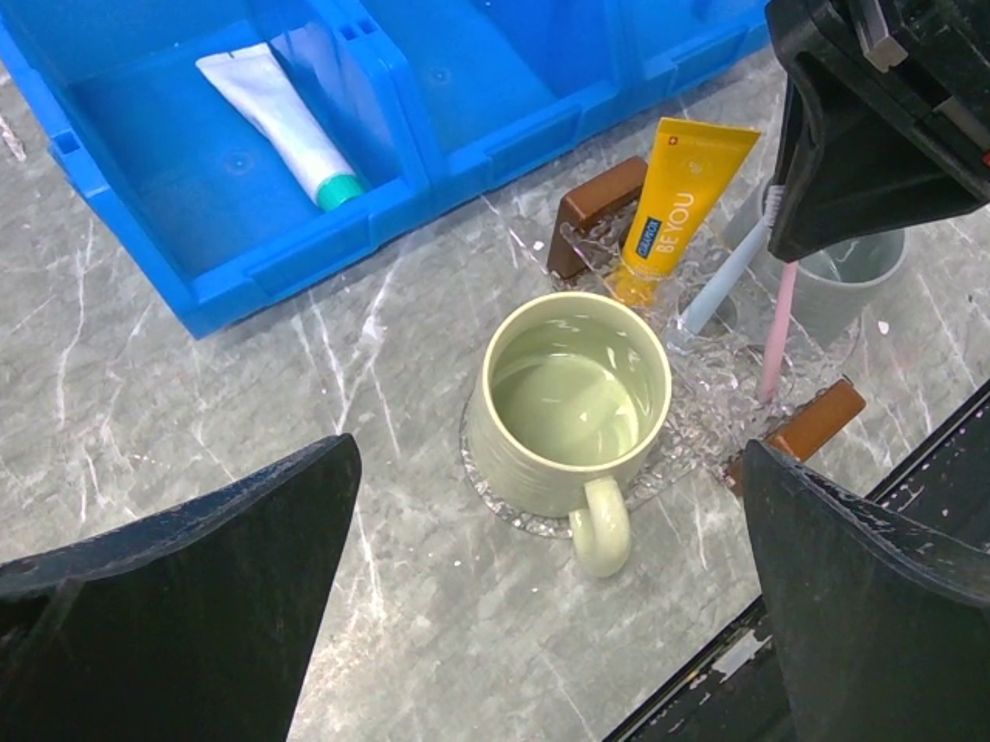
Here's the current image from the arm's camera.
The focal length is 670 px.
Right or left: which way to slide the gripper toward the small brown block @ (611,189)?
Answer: right
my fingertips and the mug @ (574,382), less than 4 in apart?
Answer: no
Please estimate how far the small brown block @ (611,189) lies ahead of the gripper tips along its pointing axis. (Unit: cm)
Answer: 23.6 cm
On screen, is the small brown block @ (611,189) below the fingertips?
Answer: no
